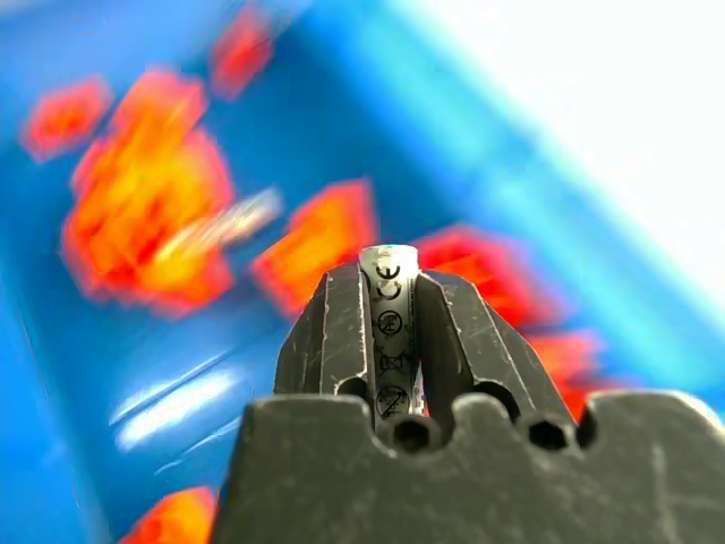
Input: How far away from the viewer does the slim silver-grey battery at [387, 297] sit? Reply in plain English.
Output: I'd say 9.4 centimeters.
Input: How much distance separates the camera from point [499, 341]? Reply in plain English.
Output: It's about 6.8 centimeters away.
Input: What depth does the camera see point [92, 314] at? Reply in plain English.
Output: Estimated at 19.0 centimeters.
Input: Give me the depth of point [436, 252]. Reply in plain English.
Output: Its depth is about 19.2 centimeters.
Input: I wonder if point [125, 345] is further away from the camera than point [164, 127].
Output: no
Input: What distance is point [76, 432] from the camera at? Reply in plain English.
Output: Approximately 17.2 centimeters.
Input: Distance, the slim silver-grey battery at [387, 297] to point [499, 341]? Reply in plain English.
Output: Roughly 3.1 centimeters in a straight line.
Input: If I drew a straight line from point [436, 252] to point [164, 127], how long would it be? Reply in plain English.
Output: It's about 14.4 centimeters.
